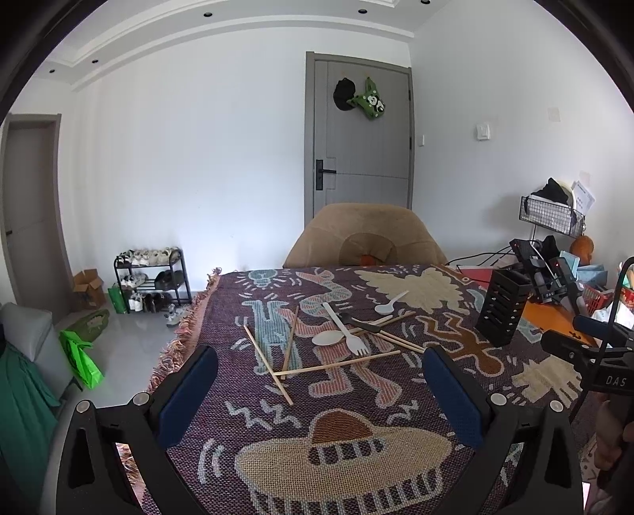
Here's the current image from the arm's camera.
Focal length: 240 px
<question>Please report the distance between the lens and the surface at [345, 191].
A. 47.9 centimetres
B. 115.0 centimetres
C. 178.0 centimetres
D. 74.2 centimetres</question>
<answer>C</answer>
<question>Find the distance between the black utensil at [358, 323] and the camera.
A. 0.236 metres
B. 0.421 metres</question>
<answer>B</answer>
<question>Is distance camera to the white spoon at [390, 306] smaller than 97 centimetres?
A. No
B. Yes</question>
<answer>B</answer>
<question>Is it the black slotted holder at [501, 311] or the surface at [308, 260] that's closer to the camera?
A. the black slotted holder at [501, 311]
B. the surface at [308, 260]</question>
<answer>A</answer>
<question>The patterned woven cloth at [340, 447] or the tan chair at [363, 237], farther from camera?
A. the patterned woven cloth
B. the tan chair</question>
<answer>B</answer>
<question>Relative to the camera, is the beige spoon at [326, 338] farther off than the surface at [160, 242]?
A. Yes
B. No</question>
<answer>B</answer>
